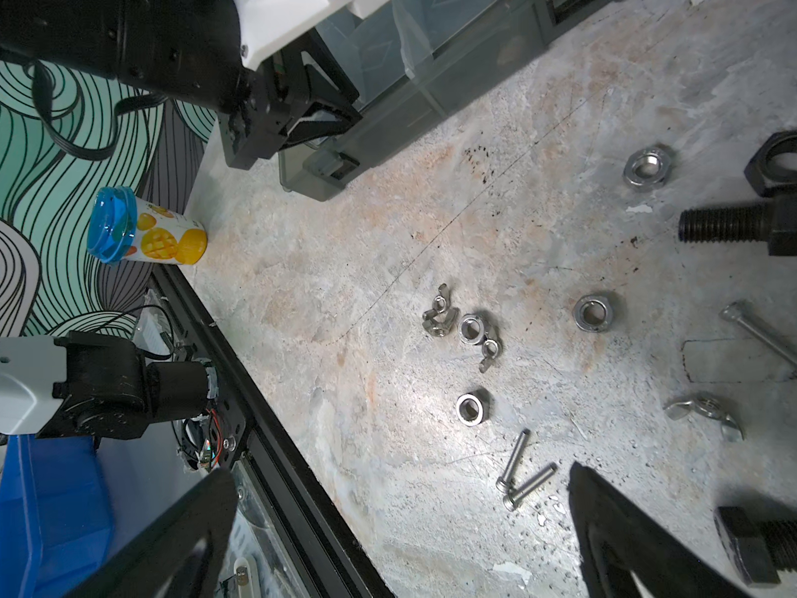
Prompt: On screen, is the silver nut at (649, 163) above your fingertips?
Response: yes

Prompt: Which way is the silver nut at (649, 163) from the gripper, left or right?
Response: right

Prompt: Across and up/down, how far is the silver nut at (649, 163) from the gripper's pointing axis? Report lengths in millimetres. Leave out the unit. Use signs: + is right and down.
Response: (137, -67)

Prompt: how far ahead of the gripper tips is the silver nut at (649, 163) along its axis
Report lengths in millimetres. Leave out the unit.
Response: 130

